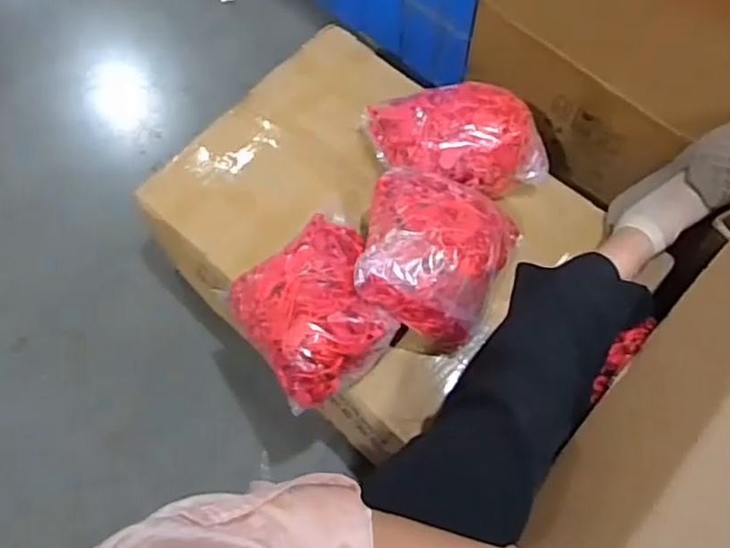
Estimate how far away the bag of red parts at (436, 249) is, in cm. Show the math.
Edge pixels: (464, 184), (399, 322)
Actual size ≈ 18.9 cm
Size in the image = √((464 − 399)² + (322 − 184)²) = 153 px
Focal length ≈ 640 px
Depth = focal length × actual size ÷ size in the image = 640 × 18.9 ÷ 153 = 79.1 cm
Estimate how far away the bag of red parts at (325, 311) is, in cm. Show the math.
Edge pixels: (242, 332), (364, 240)
Actual size ≈ 18.9 cm
Size in the image = √((364 − 242)² + (332 − 240)²) = 153 px
Depth = focal length × actual size ÷ size in the image = 640 × 18.9 ÷ 153 = 79.1 cm
